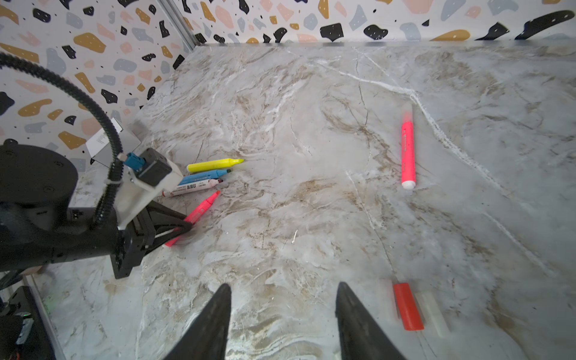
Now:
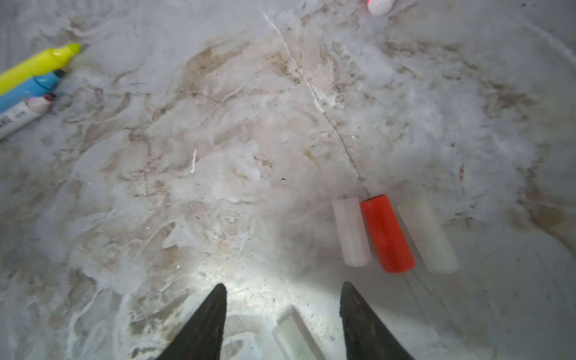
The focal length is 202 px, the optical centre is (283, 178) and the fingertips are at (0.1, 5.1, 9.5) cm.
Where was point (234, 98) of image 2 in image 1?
[324, 208]
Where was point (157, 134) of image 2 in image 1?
[276, 216]
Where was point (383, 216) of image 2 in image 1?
[405, 295]
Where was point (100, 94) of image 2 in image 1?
[247, 186]
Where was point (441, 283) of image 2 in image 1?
[442, 350]
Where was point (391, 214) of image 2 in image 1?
[410, 295]
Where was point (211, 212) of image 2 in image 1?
[300, 269]
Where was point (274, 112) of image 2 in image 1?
[346, 222]
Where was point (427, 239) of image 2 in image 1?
[431, 315]
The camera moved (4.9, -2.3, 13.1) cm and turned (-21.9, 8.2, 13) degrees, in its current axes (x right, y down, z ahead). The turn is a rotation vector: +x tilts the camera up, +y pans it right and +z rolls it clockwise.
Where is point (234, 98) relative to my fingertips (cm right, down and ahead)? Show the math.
Same point in image 1: (324, 208)
Lens distortion: small
With the camera's turn undone = (324, 208) rotated by (21.9, -8.2, -13) degrees = (292, 124)
Disparity in x = 292 - 234 = 58 px
Pixels from centre = 292 - 283 = 9 px
Depth = (focal length * move right - pixels from centre * move ahead) / disparity = (202 * 4.9 - 9 * 13.1) / 58 = (989.8 - 117.9) / 58 = 871.9 / 58 = 15.0 cm
Right of the camera: about -3.6 cm
Down from the camera: about -5.5 cm
Offset = (right, down, depth) - fingertips = (-3.6, -5.5, 15.0) - (0.1, 5.1, 9.5) = (-3.7, -10.6, 5.5) cm
Would closing now pinch that exact spot? no
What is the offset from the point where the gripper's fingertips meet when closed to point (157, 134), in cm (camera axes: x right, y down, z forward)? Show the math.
Same point in image 1: (276, 216)
Lens distortion: small
With the camera's turn undone = (276, 216) rotated by (21.9, -8.2, -13) degrees = (247, 142)
Disparity in x = 247 - 157 = 90 px
Pixels from centre = 247 - 283 = -36 px
Depth = (focal length * move right - pixels from centre * move ahead) / disparity = (202 * 4.9 - (-36) * 13.1) / 90 = (989.8 - (-471.6)) / 90 = 1461.4 / 90 = 16.2 cm
Right of the camera: about -10.1 cm
Down from the camera: about -3.3 cm
Offset = (right, down, depth) - fingertips = (-10.1, -3.3, 16.2) - (0.1, 5.1, 9.5) = (-10.2, -8.4, 6.7) cm
Would closing now pinch that exact spot? no
